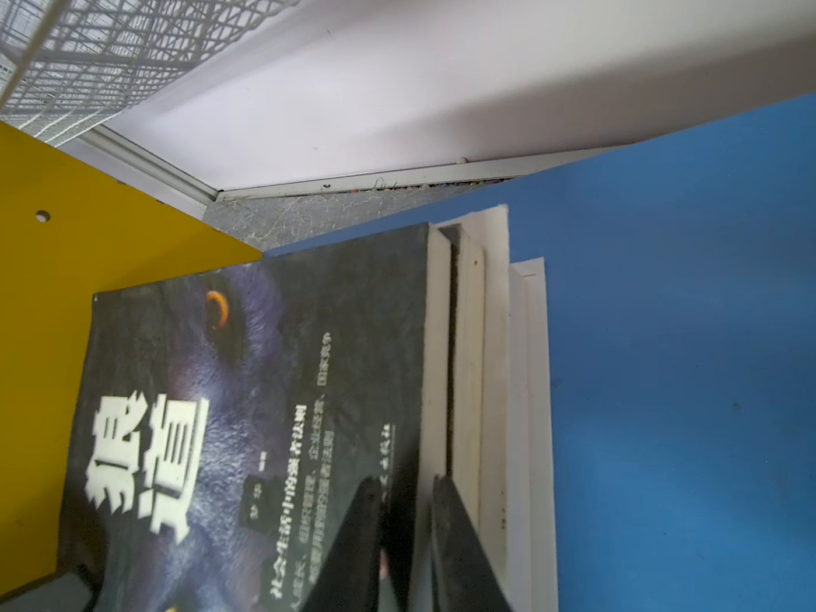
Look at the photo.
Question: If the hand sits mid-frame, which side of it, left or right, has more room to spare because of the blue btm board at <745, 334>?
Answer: Left.

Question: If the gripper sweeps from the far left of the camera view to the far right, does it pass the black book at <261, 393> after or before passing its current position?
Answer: Before.

